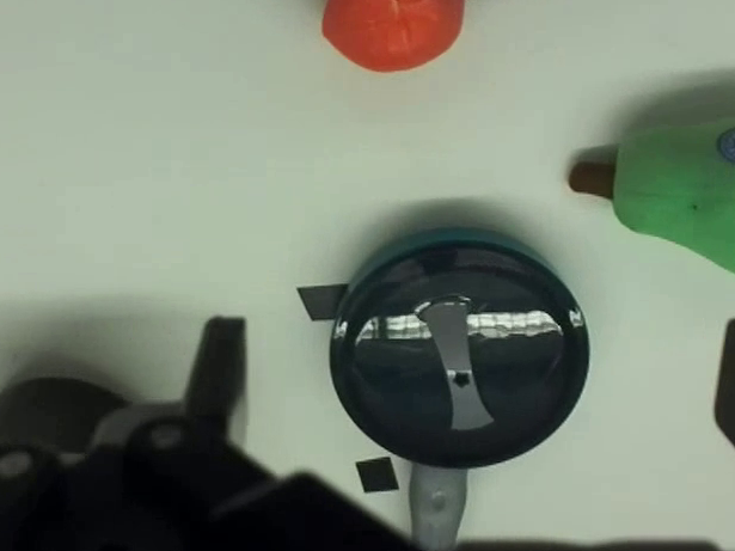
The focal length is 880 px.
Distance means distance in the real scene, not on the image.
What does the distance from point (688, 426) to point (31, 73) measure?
346 mm

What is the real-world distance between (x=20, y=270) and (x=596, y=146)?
0.880 feet

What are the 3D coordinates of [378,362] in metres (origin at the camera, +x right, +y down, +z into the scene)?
(0.004, 0.038, 0.388)

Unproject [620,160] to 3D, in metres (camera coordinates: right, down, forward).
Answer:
(0.102, -0.047, 0.360)

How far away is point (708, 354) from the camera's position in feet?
1.379

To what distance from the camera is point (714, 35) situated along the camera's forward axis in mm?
358

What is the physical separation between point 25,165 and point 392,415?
201mm

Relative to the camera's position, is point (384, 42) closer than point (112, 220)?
Yes

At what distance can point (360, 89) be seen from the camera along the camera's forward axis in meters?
0.368

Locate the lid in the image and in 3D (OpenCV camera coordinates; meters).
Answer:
(514, 400), at (0.064, 0.055, 0.394)

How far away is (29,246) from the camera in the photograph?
40.1 centimetres

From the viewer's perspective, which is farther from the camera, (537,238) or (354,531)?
(537,238)

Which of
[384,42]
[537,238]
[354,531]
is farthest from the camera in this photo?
[537,238]

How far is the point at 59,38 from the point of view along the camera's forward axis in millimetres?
362

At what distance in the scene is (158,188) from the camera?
0.389 meters

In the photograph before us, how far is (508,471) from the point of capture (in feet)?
1.475

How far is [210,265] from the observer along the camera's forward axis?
0.404 m

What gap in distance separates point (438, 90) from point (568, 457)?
0.647 feet
